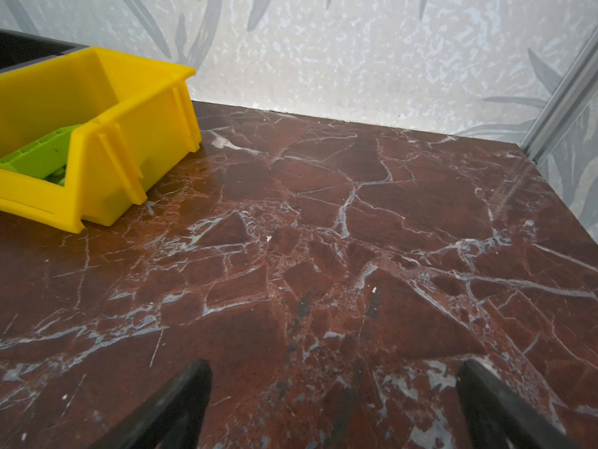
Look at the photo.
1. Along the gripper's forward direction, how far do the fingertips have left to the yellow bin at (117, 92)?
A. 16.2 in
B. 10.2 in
B
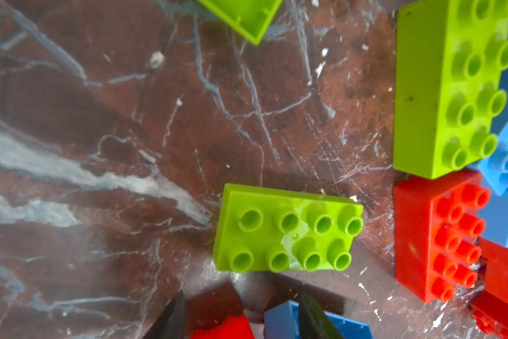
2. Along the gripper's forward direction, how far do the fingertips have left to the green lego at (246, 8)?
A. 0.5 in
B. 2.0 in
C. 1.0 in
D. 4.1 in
A
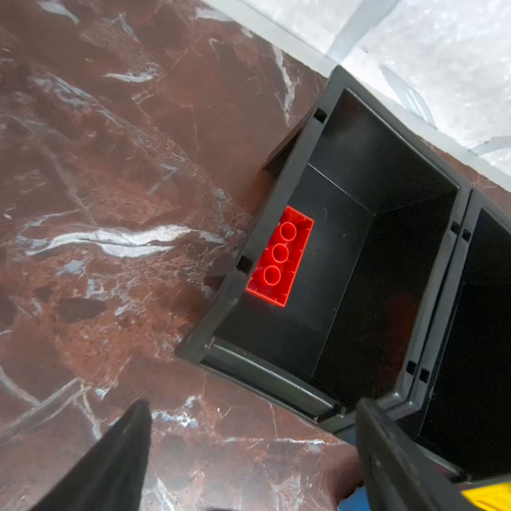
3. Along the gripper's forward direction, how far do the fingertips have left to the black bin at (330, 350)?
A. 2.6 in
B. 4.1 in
B
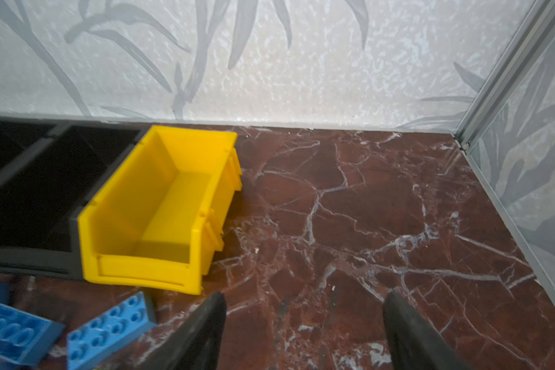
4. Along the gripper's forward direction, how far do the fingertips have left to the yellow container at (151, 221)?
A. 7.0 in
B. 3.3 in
A
